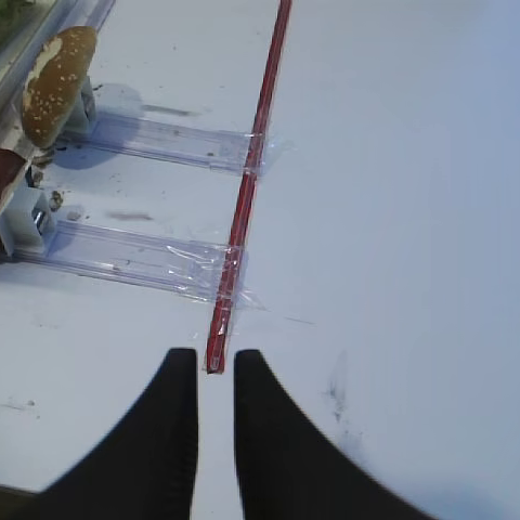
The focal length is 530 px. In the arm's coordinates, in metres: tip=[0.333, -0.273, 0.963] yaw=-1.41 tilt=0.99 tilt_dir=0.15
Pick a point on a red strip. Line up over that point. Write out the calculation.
Red strip: at (246, 197)
Going straight down, the gripper lands at: (208, 512)
Error right in the image ~ 0.025 m
Error up in the image ~ 0.201 m
Image right, in the arm's axes = (cos(yaw), sin(yaw)) = (cos(-1.41), sin(-1.41)) = (0.160, -0.987)
Image up, in the arm's axes = (-sin(yaw), cos(yaw)) = (0.987, 0.160)
Move = error right * image right + error up * image up = 0.025 * (0.160, -0.987) + 0.201 * (0.987, 0.160) = (0.202, 0.007) m
New position = tip + move = (0.333, -0.273) + (0.202, 0.007) = (0.535, -0.266) m
Length of the move = sqrt(0.202**2 + 0.007**2) = 0.202 m
Already lined up (within 0.02 m)? 0.202 >= 0.02, so no
